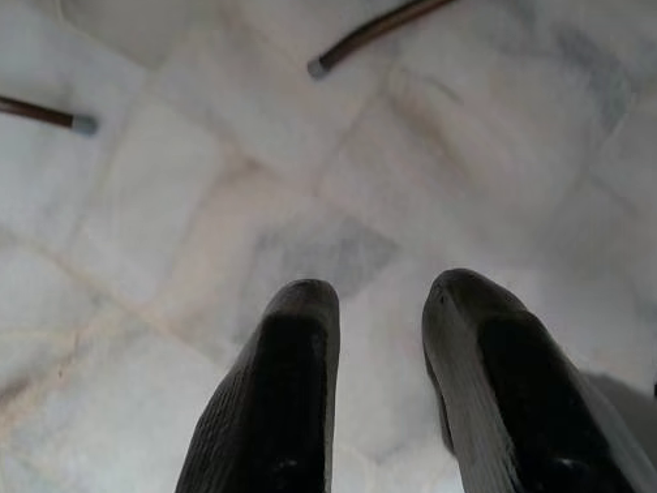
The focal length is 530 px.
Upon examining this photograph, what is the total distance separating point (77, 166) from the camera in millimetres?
764

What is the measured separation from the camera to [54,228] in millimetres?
747

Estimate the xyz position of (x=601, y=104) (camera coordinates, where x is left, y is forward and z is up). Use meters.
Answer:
(-0.344, 0.663, 0.178)

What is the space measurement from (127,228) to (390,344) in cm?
38.5

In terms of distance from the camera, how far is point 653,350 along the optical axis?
0.621 meters

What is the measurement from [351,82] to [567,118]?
280mm

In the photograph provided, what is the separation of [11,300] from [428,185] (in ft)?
1.913

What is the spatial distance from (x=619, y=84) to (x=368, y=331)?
17.55 inches

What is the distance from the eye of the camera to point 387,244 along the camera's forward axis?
0.672 meters

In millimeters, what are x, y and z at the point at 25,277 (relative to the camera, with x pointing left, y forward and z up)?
(414, 740, -43)

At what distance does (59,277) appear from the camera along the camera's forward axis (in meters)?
0.732

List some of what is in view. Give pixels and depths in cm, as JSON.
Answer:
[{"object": "floor", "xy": [353, 208], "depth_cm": 68.4}]

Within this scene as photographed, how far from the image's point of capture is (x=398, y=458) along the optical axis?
635mm

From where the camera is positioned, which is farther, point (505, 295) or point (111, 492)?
point (111, 492)

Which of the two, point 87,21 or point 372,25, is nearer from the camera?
point 372,25

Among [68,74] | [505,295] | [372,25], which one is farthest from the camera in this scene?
[68,74]

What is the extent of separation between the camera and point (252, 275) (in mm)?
693

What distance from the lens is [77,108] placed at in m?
0.796
